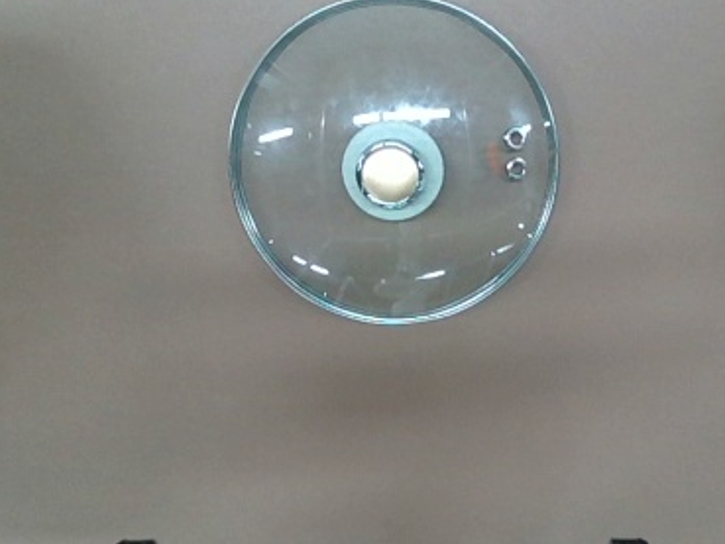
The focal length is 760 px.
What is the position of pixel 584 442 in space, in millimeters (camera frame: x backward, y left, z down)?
(-593, -177, 136)

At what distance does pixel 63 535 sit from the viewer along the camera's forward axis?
0.660 meters

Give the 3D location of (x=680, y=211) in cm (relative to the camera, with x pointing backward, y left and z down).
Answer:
(-54.3, -23.5, -4.5)

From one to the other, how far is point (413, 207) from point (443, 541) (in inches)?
11.25

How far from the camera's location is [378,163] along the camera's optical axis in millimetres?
502

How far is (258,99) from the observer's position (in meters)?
0.556

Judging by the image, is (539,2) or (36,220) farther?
(36,220)

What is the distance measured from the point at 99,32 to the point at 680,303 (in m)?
0.470

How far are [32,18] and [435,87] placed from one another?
0.290m

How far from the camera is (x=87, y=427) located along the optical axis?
24.95 inches

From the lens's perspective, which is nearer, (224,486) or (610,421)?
(610,421)

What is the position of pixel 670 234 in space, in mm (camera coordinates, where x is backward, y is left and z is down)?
(-547, -230, -28)

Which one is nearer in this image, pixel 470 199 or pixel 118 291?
pixel 470 199

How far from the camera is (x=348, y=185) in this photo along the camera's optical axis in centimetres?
53.2

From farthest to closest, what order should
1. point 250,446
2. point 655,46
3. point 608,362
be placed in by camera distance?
point 250,446 > point 608,362 > point 655,46

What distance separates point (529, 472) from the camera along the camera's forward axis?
1.981ft

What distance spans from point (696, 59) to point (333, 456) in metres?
0.408

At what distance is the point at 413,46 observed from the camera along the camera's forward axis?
0.536 metres

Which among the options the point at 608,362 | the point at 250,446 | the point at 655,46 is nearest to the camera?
the point at 655,46

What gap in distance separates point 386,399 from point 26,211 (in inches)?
12.10

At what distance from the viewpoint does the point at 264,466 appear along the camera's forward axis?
2.054 ft

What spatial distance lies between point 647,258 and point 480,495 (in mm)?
233

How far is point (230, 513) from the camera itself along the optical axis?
2.099 ft
